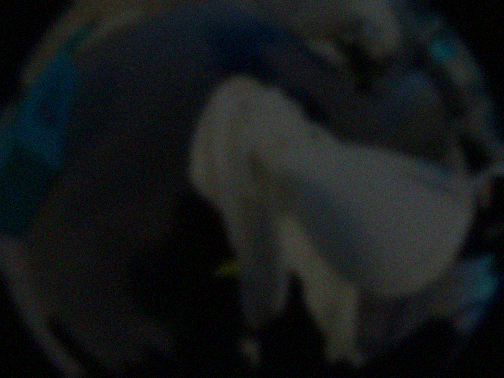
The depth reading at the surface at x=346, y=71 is 164.7 cm.
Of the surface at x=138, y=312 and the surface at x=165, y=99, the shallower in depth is the surface at x=138, y=312.
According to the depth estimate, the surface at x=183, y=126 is 19.5 cm from the camera.
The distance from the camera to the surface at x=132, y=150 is 17.5 cm.
